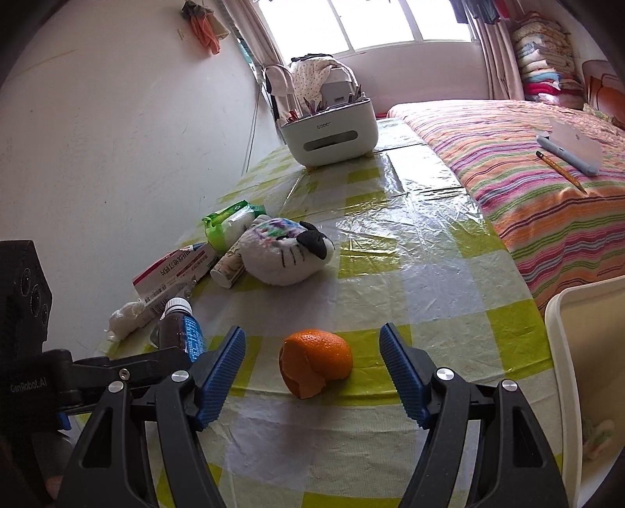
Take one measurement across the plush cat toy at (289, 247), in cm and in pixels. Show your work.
True size ≈ 7.9 cm
Edge pixels: (245, 269), (321, 232)
Size in pixels = √((321 − 245)² + (269 − 232)²) = 85 px
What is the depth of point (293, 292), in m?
0.220
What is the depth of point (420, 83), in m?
1.822
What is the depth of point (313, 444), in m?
0.110
